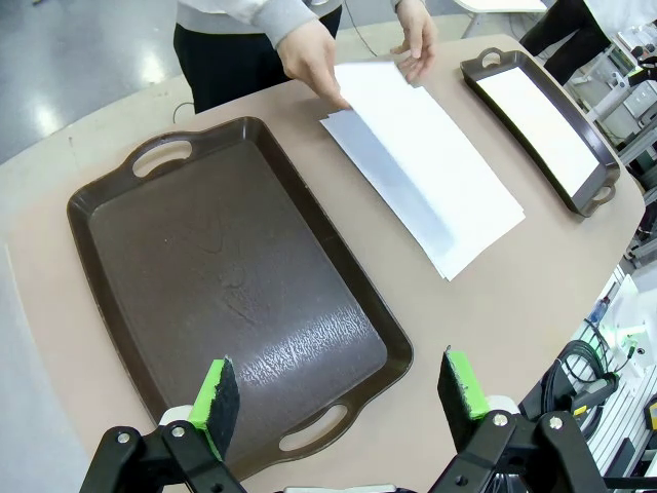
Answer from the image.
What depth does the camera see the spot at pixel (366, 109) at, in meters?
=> ~0.564 meters.
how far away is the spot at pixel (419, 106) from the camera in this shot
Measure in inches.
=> ~23.4 inches.
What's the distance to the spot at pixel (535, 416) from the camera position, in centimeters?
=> ~56.5 centimeters.
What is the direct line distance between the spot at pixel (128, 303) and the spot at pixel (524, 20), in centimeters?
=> ~386.0 centimeters.
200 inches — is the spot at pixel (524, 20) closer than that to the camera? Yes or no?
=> Yes.
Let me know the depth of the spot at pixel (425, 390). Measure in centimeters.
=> ~42.2 centimeters.
